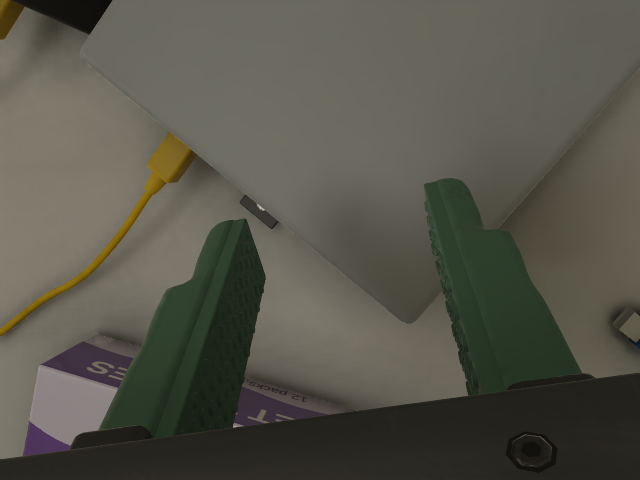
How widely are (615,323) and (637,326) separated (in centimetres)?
1.0

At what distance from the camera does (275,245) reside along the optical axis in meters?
0.320

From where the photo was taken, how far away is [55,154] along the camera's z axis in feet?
1.082

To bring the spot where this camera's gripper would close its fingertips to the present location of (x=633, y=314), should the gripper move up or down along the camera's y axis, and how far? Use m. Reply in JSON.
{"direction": "down", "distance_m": 0.040}

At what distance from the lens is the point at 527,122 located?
0.214 metres

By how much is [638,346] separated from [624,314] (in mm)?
17

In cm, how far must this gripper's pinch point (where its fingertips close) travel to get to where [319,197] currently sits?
7.7

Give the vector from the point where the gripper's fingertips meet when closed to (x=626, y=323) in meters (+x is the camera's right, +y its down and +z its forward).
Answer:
(0.152, 0.045, 0.138)

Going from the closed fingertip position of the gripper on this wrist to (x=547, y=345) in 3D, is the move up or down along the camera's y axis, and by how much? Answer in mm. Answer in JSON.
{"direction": "down", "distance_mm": 18}

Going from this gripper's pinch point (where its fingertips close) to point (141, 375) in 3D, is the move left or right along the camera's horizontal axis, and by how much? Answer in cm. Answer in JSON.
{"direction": "left", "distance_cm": 3.8}

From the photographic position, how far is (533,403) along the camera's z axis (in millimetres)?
61

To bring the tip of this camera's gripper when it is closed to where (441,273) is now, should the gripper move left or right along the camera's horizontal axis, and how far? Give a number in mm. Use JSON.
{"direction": "right", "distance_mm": 21}

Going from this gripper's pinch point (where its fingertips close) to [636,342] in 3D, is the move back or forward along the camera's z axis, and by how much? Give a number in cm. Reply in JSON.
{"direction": "forward", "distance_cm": 13.9}

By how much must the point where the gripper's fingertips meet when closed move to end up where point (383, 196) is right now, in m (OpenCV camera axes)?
(0.020, -0.015, 0.072)

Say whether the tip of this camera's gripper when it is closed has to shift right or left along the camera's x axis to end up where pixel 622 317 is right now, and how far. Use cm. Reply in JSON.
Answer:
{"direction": "right", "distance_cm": 15.1}

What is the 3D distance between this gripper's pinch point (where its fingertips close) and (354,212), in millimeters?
75

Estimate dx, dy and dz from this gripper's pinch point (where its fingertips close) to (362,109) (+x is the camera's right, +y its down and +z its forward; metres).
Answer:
(0.011, -0.049, 0.069)

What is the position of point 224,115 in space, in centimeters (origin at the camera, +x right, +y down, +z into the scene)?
(-3.9, -5.0, 22.8)

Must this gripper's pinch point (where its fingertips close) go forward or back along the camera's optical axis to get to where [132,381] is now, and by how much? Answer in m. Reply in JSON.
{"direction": "back", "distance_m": 0.052}
